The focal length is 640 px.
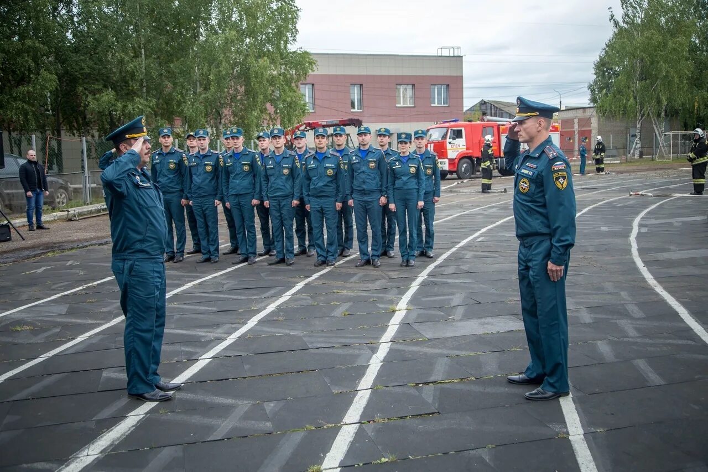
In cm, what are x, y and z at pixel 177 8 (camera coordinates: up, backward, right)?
(944, -2667, -734)

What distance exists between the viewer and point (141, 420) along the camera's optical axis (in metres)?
4.79

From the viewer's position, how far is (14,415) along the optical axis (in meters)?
4.91

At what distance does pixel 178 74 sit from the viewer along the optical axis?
26.5 meters

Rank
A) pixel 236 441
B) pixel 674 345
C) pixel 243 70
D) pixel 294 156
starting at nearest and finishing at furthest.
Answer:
pixel 236 441
pixel 674 345
pixel 294 156
pixel 243 70

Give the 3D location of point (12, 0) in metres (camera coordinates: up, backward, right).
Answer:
(8.07, -22.02, -11.70)

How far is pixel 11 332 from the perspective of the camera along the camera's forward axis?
7238 mm

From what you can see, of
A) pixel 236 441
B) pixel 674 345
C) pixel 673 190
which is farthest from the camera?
pixel 673 190

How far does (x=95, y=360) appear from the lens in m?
6.16

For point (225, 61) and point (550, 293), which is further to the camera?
point (225, 61)

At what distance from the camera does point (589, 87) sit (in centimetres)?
6875

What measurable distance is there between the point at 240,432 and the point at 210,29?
25.9m

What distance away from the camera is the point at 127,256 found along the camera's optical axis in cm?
525

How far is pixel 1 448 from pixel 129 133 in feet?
8.40

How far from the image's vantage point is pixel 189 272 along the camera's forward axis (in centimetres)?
1053

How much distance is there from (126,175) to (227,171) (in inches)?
254

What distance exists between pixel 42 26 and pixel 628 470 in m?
24.4

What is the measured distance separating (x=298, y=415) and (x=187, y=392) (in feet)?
3.70

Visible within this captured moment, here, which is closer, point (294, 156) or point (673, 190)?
point (294, 156)

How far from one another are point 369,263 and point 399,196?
1240 millimetres

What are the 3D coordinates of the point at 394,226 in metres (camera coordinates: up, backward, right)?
(0.18, -11.57, 0.72)

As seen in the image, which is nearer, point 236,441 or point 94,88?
point 236,441

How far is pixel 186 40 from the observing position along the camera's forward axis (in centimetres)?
2756
